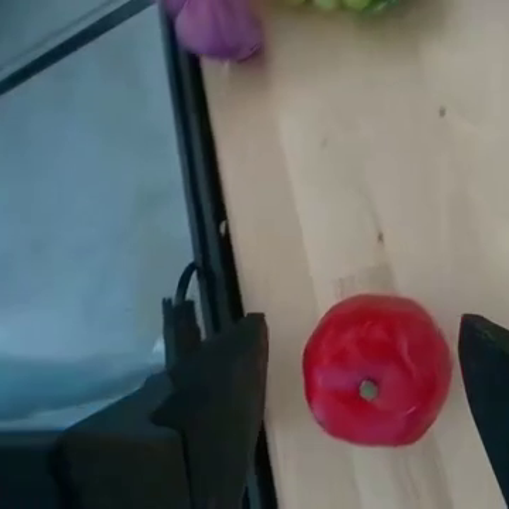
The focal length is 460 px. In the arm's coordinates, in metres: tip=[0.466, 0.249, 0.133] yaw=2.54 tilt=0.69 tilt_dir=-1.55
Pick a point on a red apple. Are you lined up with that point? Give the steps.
Red apple: at (376, 371)
Going straight down, the gripper lands at: (444, 336)
Gap right in the image: about -0.024 m
Gap up in the image: about -0.014 m
Image right, in the arm's axes = (cos(yaw), sin(yaw)) = (cos(2.54), sin(2.54)) = (-0.824, 0.566)
Image up, in the arm's axes = (-sin(yaw), cos(yaw)) = (-0.566, -0.824)
Move = gap right * image right + gap up * image up = -0.024 * (-0.824, 0.566) + (-0.014) * (-0.566, -0.824) = (0.028, -0.002) m
Goal = tip + move = (0.466, 0.249) + (0.028, -0.002) = (0.494, 0.247) m
Distance to move = sqrt(0.028^2 + (-0.002)^2) = 0.028 m
Lined up (within 0.02 m)? 0.028 >= 0.02, so no
